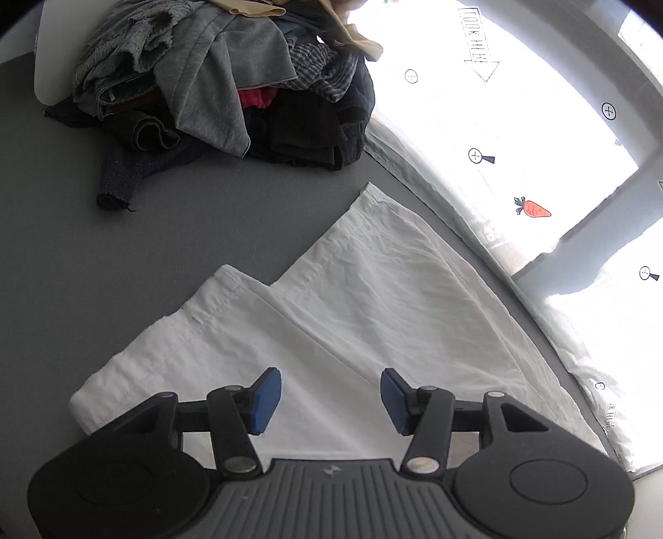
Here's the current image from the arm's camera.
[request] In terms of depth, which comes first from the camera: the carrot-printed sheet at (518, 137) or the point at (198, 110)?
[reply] The point at (198, 110)
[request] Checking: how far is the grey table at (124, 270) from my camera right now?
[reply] 22.2 cm
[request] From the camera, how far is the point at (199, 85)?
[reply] 25.9 cm
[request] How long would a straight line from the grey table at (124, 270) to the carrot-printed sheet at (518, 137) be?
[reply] 58.4 cm
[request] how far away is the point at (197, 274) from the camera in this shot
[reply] 25.5 cm
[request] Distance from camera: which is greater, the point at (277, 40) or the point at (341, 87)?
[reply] The point at (341, 87)
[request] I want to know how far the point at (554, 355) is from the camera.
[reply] 49.9 cm
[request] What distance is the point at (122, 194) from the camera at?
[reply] 23.1 cm
